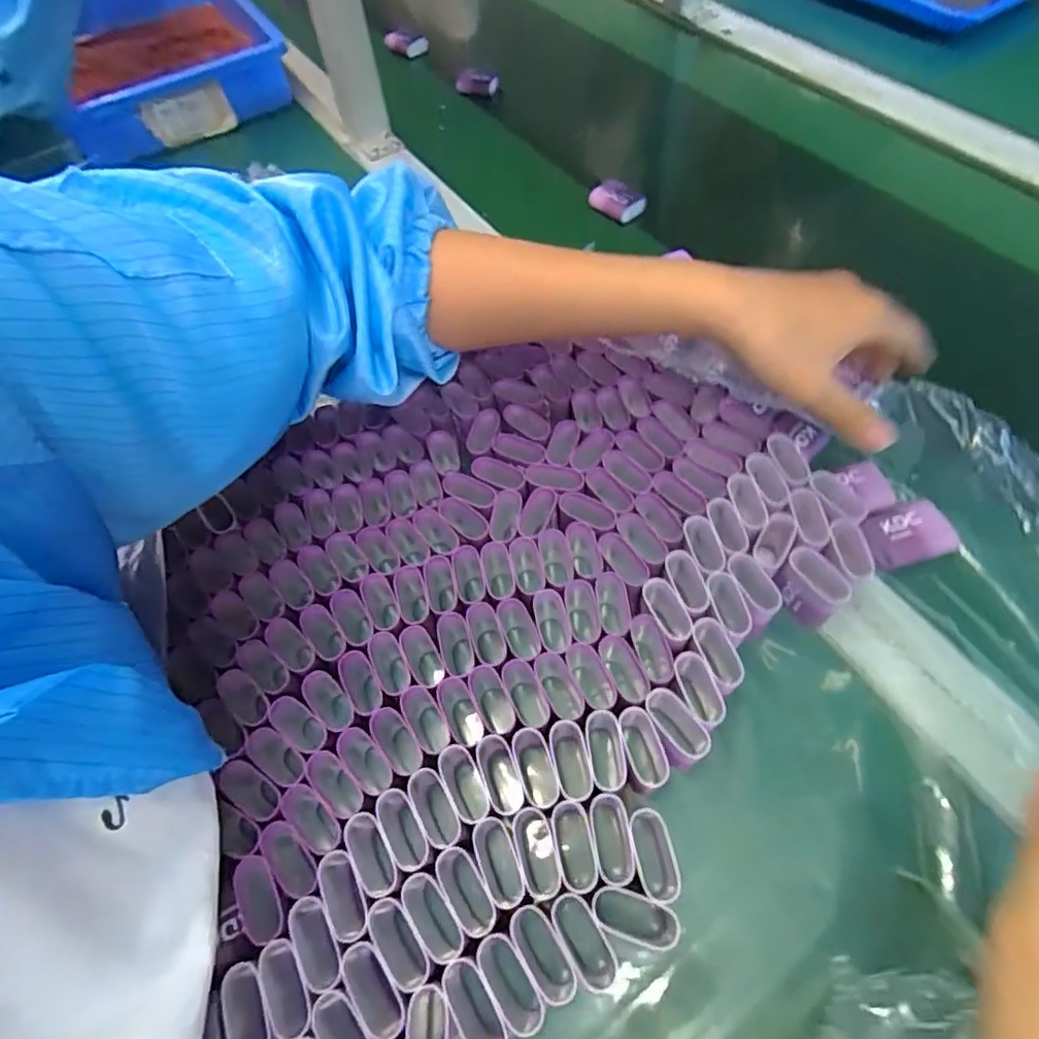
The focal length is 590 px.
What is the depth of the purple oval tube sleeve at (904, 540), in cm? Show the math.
Edge pixels: (869, 546), (950, 522)
Actual size ≈ 5.0 cm
Size in the image = √((950 − 869)² + (546 − 522)²) = 84 px
Distance from the camera = focal length × actual size / size in the image = 590 × 5.0 / 84 = 35.1 cm
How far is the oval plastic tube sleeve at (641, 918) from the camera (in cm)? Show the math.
Edge pixels: (593, 899), (679, 938)
Actual size ≈ 4.0 cm
Size in the image = √((679 − 593)² + (938 − 899)²) = 94 px
Distance from the camera = focal length × actual size / size in the image = 590 × 4.0 / 94 = 25.1 cm
